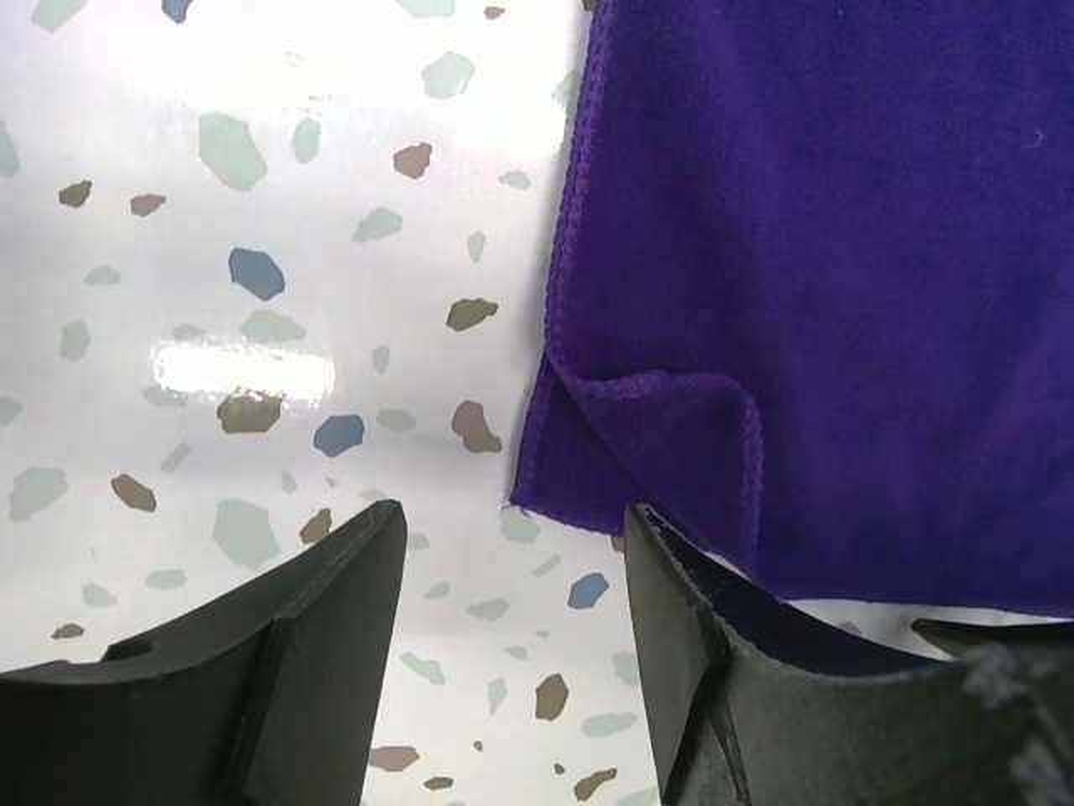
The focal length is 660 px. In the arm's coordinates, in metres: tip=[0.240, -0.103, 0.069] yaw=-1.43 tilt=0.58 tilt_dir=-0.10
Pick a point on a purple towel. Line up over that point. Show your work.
Purple towel: at (811, 323)
Going straight down, the gripper lands at: (488, 434)
Error right in the image ≈ 0.104 m
Error up in the image ≈ 0.034 m
Image right, in the arm's axes = (cos(yaw), sin(yaw)) = (cos(-1.43), sin(-1.43)) = (0.140, -0.990)
Image up, in the arm's axes = (-sin(yaw), cos(yaw)) = (0.990, 0.140)
Move = error right × image right + error up × image up = 0.104 × (0.140, -0.990) + 0.034 × (0.990, 0.140) = (0.048, -0.098) m
Target = tip + move = (0.240, -0.103) + (0.048, -0.098) = (0.288, -0.201) m
Length of the move = √(0.048² + (-0.098)²) = 0.109 m
Already lined up (within 0.02 m)? 0.109 ≥ 0.02, so no
